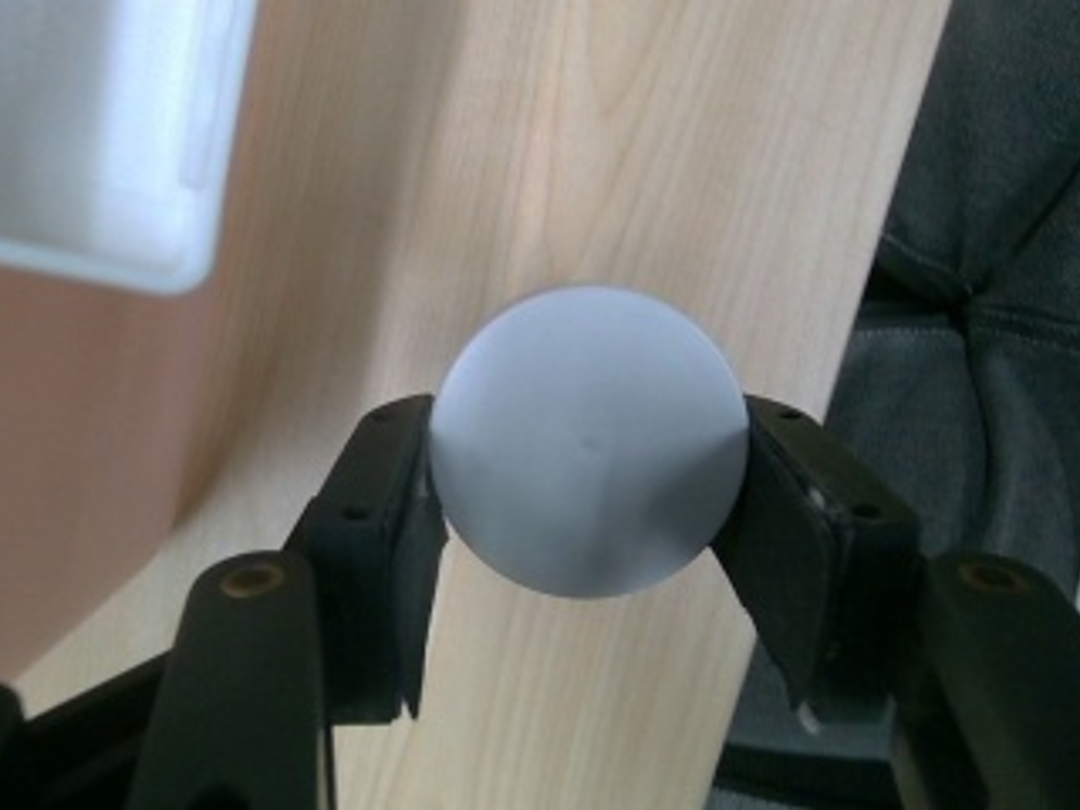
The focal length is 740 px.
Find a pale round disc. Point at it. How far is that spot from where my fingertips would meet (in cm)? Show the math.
Where the fingertips would meet: at (572, 454), depth ≈ 11.4 cm
Pale round disc: at (592, 413), depth ≈ 9.0 cm
Ahead = object depth - fingertip depth = 9.0 - 11.4 = -2.4 cm
Right of the fingertips ≈ 0.0 cm
Down from the fingertips ≈ -0.6 cm
Distance = sqrt(ahead^2 + right^2 + down^2) = sqrt((-2.4)^2 + 0.0^2 + (-0.6)^2) = 2.5 cm
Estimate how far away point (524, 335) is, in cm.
8.9
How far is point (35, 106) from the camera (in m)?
0.06
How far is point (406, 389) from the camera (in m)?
0.18
